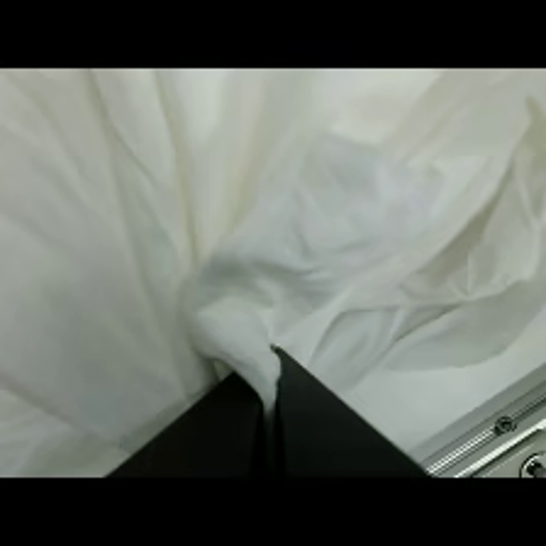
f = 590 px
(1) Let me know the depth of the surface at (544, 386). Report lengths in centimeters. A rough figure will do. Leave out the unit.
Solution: 31
